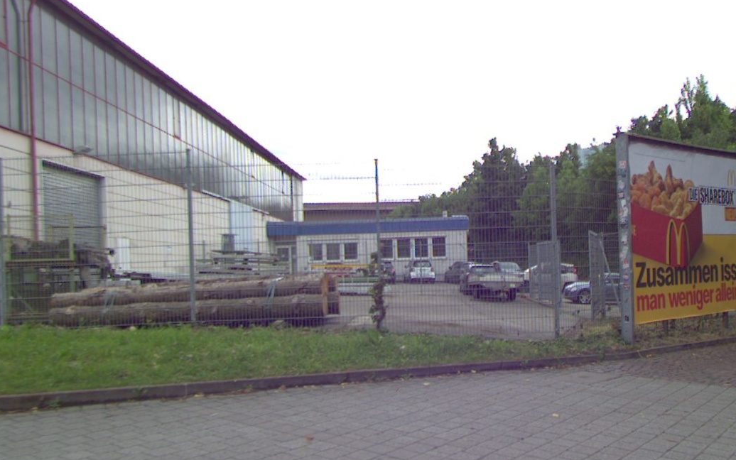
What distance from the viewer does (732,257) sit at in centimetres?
1158

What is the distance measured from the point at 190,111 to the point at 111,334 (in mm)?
26979

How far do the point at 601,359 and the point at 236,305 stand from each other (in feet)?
16.8

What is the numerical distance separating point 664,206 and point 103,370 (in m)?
7.94

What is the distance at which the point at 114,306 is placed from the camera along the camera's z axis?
10433 mm

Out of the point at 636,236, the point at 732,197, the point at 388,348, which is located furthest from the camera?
the point at 732,197

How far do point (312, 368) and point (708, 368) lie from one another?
4812mm

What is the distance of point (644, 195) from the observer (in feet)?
32.8

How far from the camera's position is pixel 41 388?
6.64m

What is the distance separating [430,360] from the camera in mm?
8188

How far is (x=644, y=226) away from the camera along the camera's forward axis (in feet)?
32.7

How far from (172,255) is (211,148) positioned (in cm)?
859

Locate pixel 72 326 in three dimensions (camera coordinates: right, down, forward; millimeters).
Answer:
(-4425, 1404, 10933)

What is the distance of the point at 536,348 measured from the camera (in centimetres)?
893

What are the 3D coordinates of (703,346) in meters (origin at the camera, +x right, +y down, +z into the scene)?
(5.03, 1.69, 10.15)

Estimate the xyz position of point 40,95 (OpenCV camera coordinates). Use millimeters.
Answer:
(-9282, -3670, 21104)

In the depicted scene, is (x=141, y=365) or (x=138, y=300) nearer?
(x=141, y=365)

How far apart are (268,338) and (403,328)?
1.88 metres

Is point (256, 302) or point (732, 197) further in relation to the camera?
point (732, 197)

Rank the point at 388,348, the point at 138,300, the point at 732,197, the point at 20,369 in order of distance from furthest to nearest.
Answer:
the point at 732,197 > the point at 138,300 > the point at 388,348 > the point at 20,369

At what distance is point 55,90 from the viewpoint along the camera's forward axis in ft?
72.1

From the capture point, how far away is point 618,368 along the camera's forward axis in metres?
8.28

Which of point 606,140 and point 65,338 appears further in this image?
point 606,140
